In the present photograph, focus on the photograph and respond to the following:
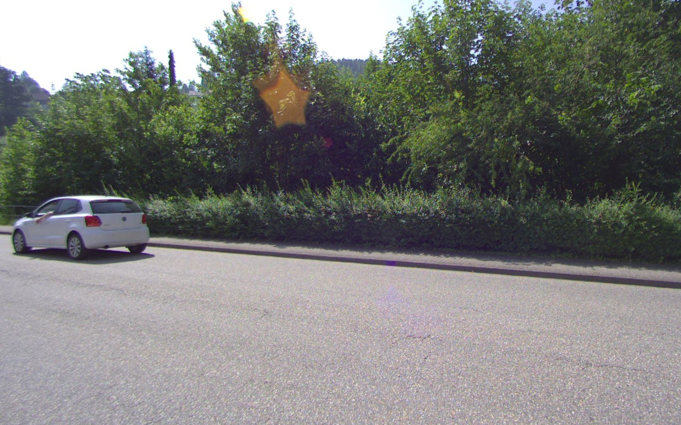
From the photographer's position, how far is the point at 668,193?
30.2 ft

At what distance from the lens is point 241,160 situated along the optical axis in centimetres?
1404

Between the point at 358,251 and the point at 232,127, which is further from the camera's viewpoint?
the point at 232,127

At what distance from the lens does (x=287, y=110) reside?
14.2 meters

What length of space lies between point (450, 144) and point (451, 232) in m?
2.52

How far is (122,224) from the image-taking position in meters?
9.51

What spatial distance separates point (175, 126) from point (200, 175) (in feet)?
8.96

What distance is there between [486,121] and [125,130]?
14654 mm

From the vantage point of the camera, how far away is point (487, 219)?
9.12 metres

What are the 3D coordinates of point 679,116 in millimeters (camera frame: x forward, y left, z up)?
(9058, -7769, 2116)

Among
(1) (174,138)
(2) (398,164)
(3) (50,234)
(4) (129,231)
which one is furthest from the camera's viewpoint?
(1) (174,138)

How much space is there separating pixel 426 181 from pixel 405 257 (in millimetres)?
4658

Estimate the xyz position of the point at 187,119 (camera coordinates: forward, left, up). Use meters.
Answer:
(16.96, 6.21, 3.66)

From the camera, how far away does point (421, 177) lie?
12.3 meters

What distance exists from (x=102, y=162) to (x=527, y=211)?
20109mm

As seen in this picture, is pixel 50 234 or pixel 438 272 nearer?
pixel 438 272

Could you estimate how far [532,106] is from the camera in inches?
363

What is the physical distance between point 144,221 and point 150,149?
9091mm

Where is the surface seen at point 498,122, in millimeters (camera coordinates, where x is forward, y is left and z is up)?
(9638, -3783, 2060)

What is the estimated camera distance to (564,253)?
333 inches

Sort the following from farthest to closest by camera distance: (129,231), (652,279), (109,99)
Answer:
(109,99)
(129,231)
(652,279)

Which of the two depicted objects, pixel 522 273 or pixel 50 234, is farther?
pixel 50 234

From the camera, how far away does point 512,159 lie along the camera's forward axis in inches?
416
